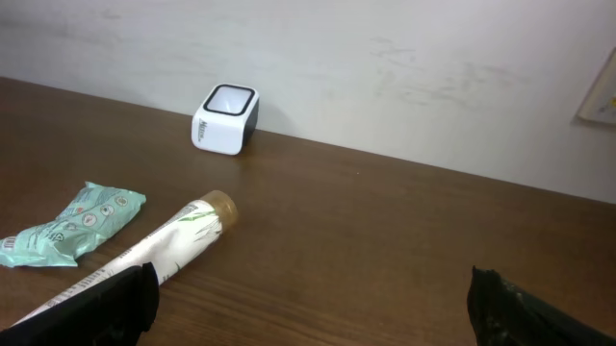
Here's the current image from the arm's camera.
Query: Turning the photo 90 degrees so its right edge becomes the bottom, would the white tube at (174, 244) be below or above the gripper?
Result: above
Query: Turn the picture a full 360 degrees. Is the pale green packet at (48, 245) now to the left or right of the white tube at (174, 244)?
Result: left
